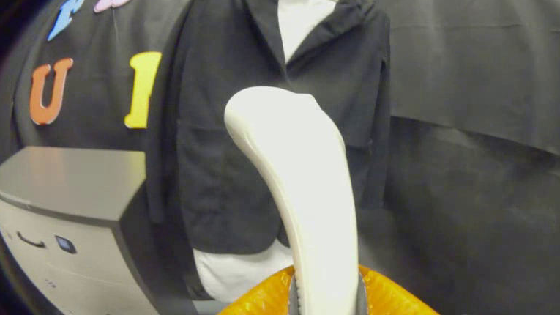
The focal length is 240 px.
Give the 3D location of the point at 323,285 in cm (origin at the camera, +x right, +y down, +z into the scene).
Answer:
(1.8, 7.0, 9.6)

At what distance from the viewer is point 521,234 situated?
246 mm

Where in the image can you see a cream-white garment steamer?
(304,198)

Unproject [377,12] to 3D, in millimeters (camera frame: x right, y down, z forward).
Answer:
(117, -235, 246)

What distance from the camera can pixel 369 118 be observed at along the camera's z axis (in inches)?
10.82

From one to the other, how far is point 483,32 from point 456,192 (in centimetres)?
44.7

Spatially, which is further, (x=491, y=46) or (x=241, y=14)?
(x=491, y=46)

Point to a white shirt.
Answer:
(301, 18)

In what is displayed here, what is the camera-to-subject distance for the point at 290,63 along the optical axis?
0.750ft

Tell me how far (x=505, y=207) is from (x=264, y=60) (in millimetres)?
511

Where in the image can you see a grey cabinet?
[69,198]

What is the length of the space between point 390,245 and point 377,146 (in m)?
0.439

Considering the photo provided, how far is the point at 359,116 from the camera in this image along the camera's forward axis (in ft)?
0.875

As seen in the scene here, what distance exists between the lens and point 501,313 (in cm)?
22.1

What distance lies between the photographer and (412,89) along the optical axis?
20.11 inches

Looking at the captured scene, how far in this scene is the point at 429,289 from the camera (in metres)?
0.433

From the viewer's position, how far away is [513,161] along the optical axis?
0.279 m

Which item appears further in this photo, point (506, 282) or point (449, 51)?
point (449, 51)

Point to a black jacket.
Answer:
[211, 154]

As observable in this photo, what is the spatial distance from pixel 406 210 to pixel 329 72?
0.479 meters
